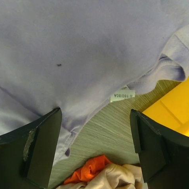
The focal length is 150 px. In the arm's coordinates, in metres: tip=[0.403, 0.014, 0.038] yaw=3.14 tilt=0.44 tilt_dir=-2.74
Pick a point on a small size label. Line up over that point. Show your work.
Small size label: at (121, 95)
Where the gripper would land: (92, 106)
Offset right in the image ≈ 0.029 m
Offset up in the image ≈ 0.008 m
Image right, in the arm's axes = (cos(yaw), sin(yaw)) = (cos(3.14), sin(3.14)) = (-1.000, 0.002)
Image up, in the arm's axes = (-sin(yaw), cos(yaw)) = (-0.002, -1.000)
Move = offset right * image right + offset up * image up = 0.029 * (-1.000, 0.002) + 0.008 * (-0.002, -1.000) = (-0.029, -0.008) m
Target = tip + move = (0.403, 0.014) + (-0.029, -0.008) = (0.374, 0.006) m
Length of the move = sqrt((-0.029)^2 + (-0.008)^2) = 0.030 m
Lined up to begin with (within 0.02 m)? 0.030 >= 0.02, so no
